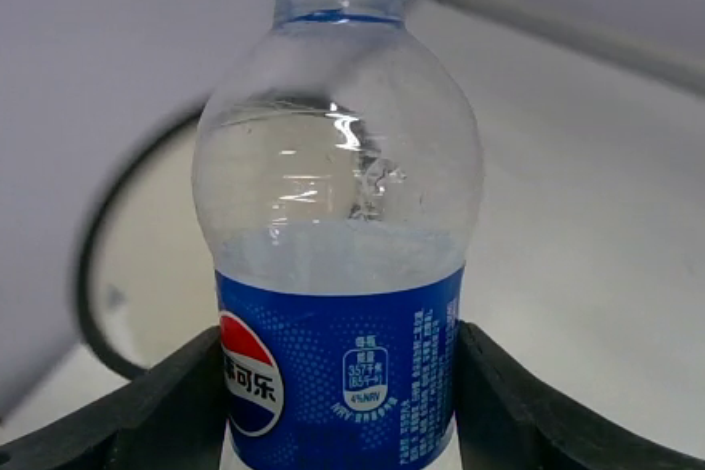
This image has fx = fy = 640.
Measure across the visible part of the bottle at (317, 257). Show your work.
Actual span ≈ 4.8 cm
Edge pixels: (213, 257), (463, 257)
Apparent span = 463 - 213 = 250 px
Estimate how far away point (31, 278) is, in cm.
64.2
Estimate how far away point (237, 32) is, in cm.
65.4
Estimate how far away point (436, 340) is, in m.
0.123
